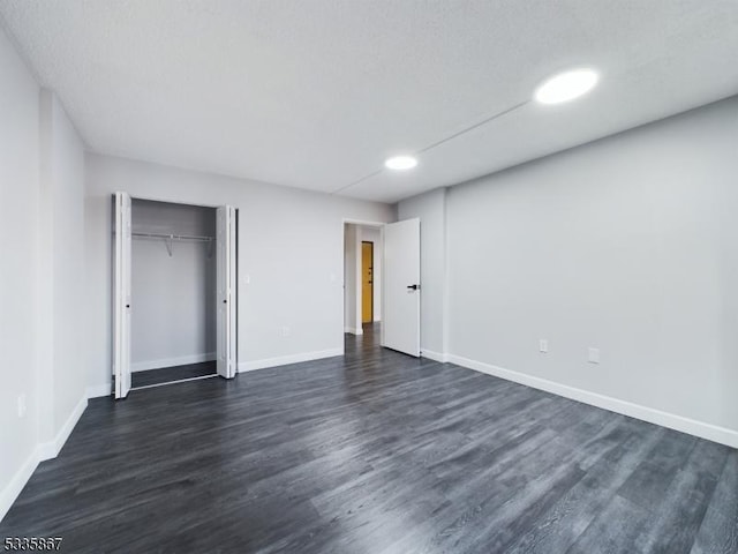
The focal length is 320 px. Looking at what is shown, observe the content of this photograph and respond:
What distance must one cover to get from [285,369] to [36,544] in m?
2.67

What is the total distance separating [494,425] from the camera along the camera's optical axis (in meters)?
2.57

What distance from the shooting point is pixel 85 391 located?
3018 millimetres

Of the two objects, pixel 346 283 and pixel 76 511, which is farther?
pixel 346 283

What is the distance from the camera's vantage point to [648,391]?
263 cm

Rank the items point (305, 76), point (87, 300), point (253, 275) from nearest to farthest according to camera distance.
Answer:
point (305, 76)
point (87, 300)
point (253, 275)

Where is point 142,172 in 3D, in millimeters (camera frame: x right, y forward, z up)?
(-2403, 3396, 1107)

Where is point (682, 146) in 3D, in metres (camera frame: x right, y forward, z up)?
(2.40, 2.46, 1.00)

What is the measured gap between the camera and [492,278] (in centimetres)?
388

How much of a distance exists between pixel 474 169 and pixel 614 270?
174 centimetres

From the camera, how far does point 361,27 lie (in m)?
1.58

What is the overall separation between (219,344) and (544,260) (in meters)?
3.86

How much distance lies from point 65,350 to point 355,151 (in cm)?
289

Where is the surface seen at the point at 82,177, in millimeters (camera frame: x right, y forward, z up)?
(-2638, 2949, 918)

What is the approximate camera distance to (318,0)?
1.42 meters

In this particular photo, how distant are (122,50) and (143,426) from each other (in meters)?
2.59

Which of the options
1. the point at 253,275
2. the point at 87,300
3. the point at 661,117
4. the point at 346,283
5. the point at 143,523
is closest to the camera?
the point at 143,523

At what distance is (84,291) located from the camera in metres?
3.05

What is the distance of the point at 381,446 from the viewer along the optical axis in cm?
226

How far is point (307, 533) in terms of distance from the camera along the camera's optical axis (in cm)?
149

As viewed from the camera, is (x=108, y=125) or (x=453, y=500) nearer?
(x=453, y=500)

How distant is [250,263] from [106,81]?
2.28 m

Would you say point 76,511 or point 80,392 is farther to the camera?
point 80,392
